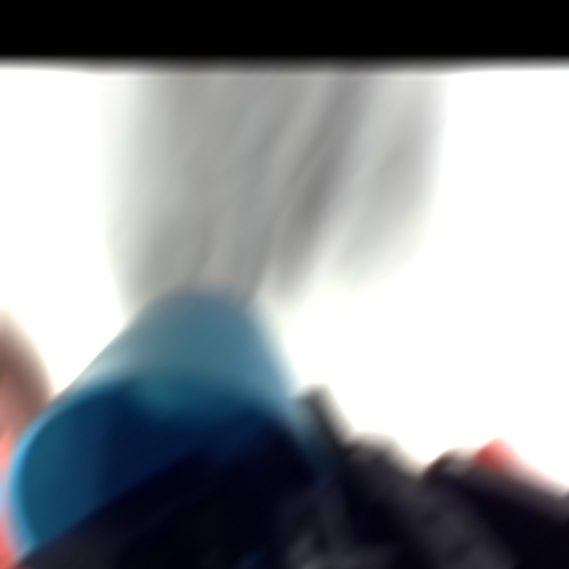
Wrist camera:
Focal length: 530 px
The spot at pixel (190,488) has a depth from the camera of 3.9 inches.
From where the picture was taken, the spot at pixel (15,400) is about 9.1 inches away.
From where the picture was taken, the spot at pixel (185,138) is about 8.6 inches away.
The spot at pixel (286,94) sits 8.6 inches from the camera.
